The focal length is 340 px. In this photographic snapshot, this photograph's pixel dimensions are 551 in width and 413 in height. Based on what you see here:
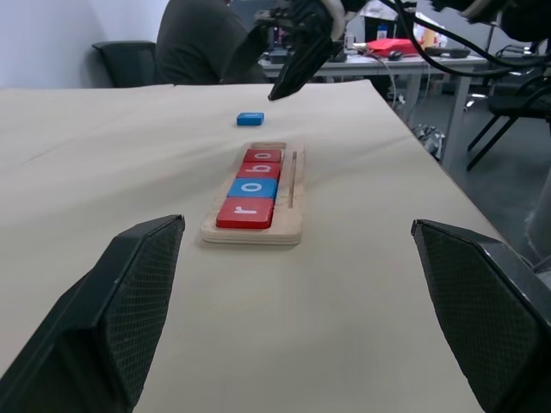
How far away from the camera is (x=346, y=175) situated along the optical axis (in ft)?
0.908

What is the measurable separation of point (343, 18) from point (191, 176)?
184 millimetres

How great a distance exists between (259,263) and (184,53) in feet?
2.900

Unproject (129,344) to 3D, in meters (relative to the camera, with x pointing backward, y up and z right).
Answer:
(-0.065, -0.026, -0.028)

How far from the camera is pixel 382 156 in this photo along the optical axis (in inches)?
12.29

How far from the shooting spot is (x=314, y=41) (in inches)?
10.84

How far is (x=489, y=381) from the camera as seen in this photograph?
6.7 centimetres

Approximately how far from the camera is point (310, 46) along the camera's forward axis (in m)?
0.278

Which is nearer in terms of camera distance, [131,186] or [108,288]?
[108,288]

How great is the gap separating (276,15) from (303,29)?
0.101 feet

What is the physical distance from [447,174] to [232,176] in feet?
0.576

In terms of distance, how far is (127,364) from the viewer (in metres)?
0.064

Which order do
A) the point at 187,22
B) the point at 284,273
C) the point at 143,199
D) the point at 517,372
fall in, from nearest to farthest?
the point at 517,372 → the point at 284,273 → the point at 143,199 → the point at 187,22

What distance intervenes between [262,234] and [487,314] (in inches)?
5.42

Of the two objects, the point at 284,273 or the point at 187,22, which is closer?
the point at 284,273

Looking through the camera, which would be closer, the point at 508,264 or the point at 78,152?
the point at 508,264

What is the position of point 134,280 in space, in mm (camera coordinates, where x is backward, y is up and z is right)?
(-67, -14, -28)

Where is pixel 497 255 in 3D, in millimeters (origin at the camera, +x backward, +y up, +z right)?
(-69, -10, 46)

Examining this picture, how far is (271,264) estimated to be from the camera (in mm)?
181

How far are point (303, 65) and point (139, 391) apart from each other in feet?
0.908

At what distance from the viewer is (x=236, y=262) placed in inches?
7.23

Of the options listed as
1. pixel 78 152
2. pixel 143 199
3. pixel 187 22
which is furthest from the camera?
pixel 187 22

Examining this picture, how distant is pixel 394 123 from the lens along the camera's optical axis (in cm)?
40.8
